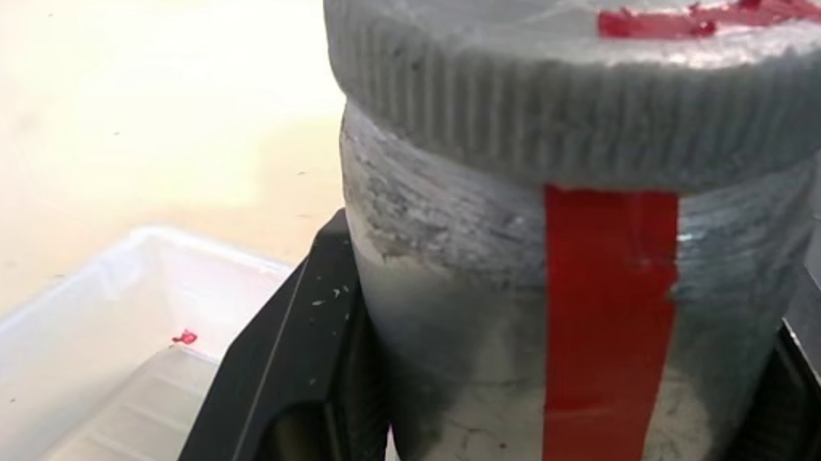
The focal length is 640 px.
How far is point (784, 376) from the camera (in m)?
0.061
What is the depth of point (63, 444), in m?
0.225
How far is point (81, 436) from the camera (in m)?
0.228
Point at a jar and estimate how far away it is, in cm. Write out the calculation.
Location: (530, 350)
Endpoints: (349, 225), (812, 225)
Apparent size = 812 - 349 = 463 px
Physical size ≈ 4.4 cm
Distance = focal length * physical size / apparent size = 640 * 4.4 / 463 = 6.1 cm
